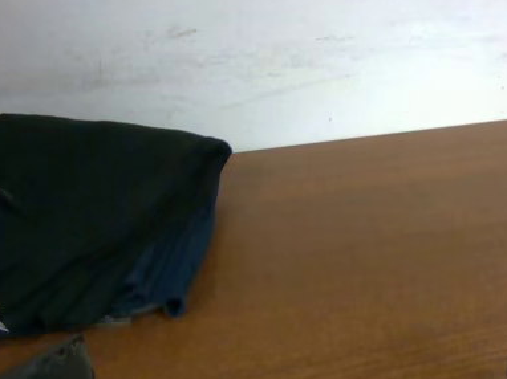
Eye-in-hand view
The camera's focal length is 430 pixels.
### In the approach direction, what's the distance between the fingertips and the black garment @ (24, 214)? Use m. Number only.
0.254

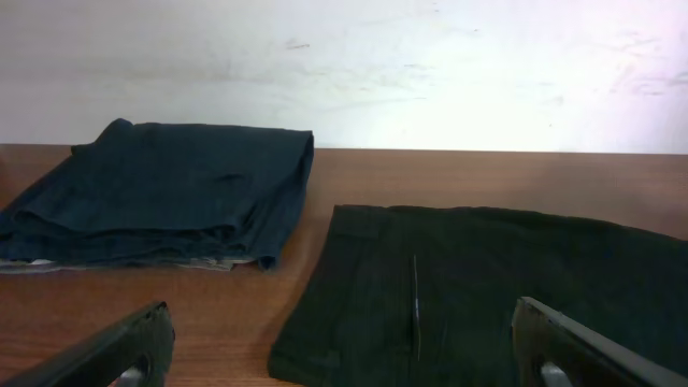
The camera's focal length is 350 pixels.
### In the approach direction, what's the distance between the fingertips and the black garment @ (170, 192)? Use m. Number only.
0.270

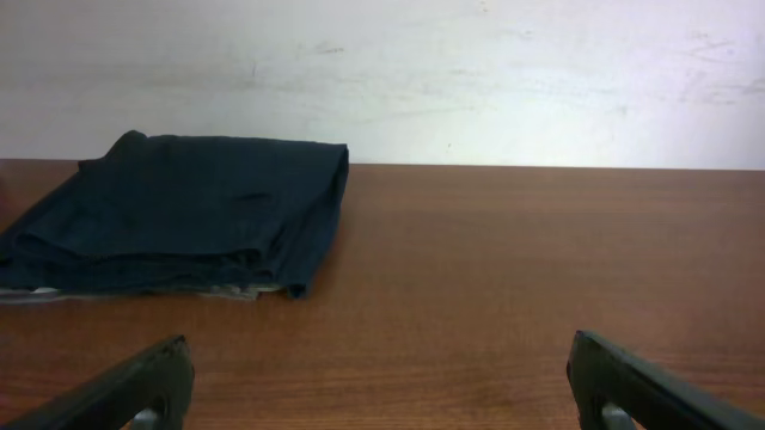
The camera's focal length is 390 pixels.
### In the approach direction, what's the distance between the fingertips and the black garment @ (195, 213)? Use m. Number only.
0.269

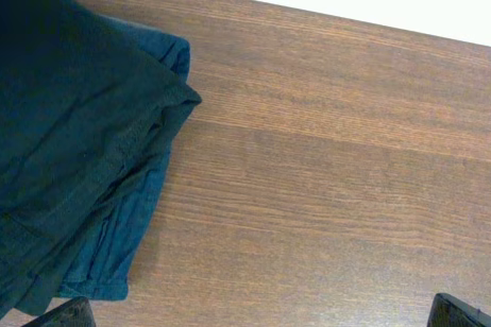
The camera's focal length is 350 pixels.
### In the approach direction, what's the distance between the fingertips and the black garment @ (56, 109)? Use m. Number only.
0.196

